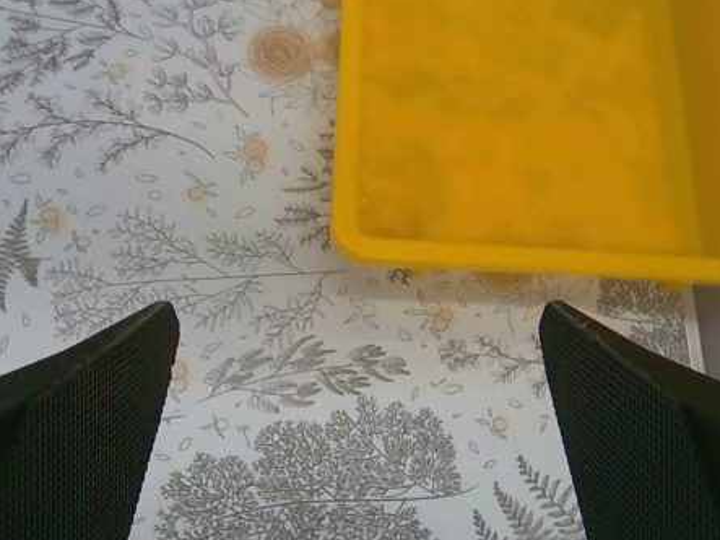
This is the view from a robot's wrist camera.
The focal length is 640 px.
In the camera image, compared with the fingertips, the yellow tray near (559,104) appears higher.
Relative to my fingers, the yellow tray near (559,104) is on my right.
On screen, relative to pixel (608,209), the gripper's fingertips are lower.
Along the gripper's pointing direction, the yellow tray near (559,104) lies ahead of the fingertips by 10 inches.
